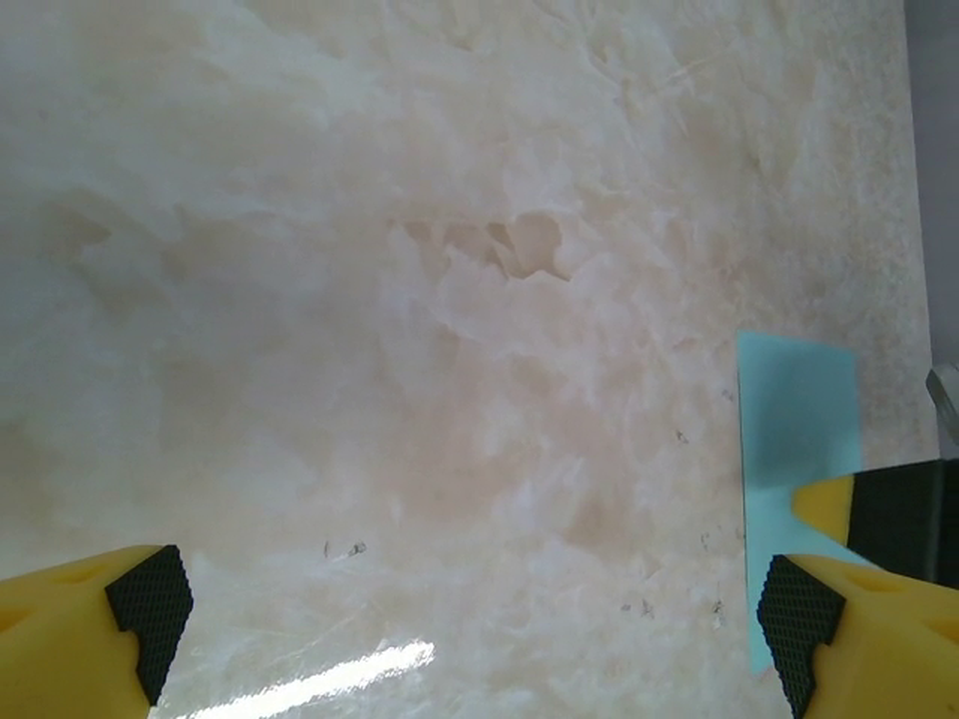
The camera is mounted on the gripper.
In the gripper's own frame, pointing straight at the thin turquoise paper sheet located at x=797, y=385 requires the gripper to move down.
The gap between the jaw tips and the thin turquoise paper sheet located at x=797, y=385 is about 36.1 centimetres.
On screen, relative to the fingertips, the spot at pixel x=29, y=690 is lower.
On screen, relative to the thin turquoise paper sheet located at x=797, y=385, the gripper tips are lower.
